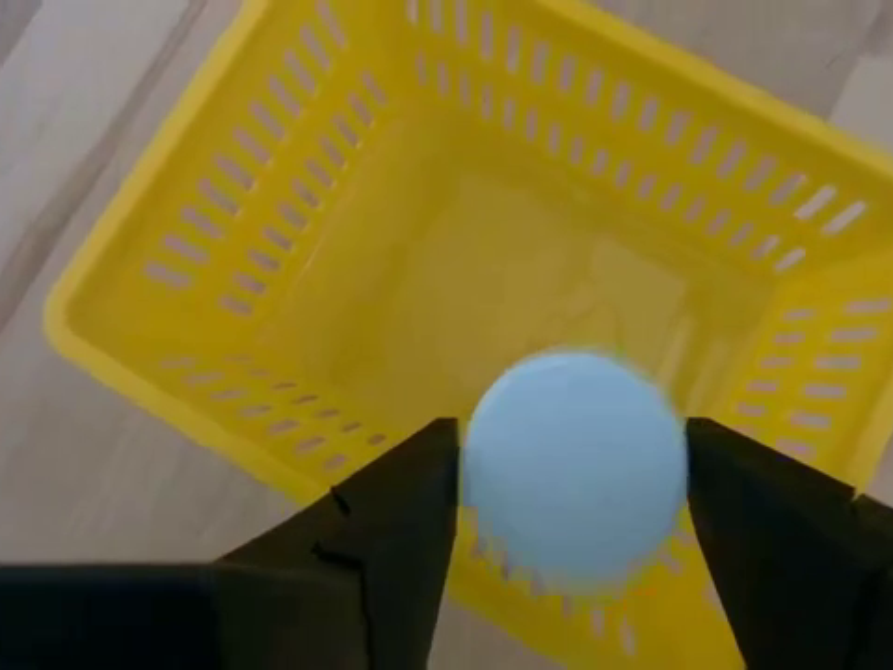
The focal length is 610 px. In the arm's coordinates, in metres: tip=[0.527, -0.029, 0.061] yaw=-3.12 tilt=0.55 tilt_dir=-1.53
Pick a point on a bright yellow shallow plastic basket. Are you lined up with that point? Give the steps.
Bright yellow shallow plastic basket: at (456, 185)
Spot straight below the gripper: (569, 442)
Gap right in the picture ≈ -0.028 m
Gap up in the picture ≈ 0.076 m
Picture right, in the arm's axes = (cos(yaw), sin(yaw)) = (cos(-3.12), sin(-3.12)) = (-1.000, -0.022)
Picture up, in the arm's axes = (-sin(yaw), cos(yaw)) = (0.022, -1.000)
Move = gap right × picture right + gap up × picture up = -0.028 × (-1.000, -0.022) + 0.076 × (0.022, -1.000) = (0.030, -0.075) m
Target = tip + move = (0.527, -0.029) + (0.030, -0.075) = (0.557, -0.104) m
Length of the move = √(0.030² + (-0.075)²) = 0.081 m
Lined up (within 0.02 m)? 0.081 ≥ 0.02, so no
